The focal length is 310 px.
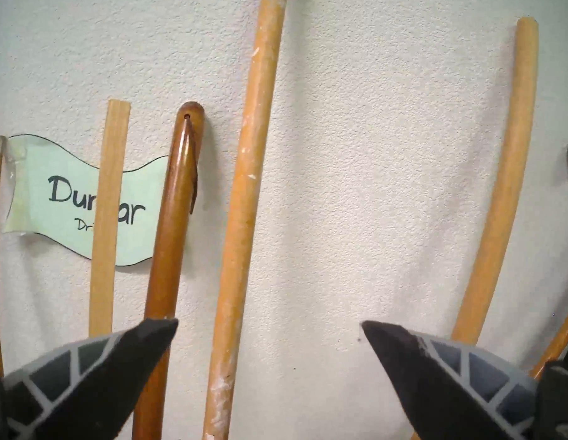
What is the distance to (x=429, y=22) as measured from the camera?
0.35 m

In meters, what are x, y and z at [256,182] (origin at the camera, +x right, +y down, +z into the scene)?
(-0.023, -0.033, 0.260)

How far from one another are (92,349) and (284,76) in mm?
347

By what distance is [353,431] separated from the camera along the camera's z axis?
544mm

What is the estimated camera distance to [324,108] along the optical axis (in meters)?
0.37

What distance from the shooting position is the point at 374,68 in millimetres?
360

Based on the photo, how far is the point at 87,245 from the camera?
1.230ft

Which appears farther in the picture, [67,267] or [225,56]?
[67,267]

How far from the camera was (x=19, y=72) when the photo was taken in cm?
31.3

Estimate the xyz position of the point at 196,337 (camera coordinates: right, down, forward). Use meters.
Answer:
(-0.132, 0.177, 0.442)

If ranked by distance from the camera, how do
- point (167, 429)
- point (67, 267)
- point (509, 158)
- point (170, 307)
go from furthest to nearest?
1. point (167, 429)
2. point (67, 267)
3. point (509, 158)
4. point (170, 307)

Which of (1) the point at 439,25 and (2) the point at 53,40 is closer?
(2) the point at 53,40

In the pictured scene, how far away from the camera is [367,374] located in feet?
1.64

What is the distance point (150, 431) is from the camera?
25.7cm

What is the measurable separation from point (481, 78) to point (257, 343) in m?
0.49

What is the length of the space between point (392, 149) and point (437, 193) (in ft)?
0.31

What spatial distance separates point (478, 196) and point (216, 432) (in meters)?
0.44

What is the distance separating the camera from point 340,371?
0.49m

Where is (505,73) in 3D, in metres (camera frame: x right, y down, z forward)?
(0.297, -0.200, 0.375)

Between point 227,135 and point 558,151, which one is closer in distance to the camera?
point 227,135

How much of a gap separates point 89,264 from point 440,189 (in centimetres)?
49.3

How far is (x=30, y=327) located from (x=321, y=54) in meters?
0.57

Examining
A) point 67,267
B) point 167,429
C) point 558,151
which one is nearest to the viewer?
point 67,267
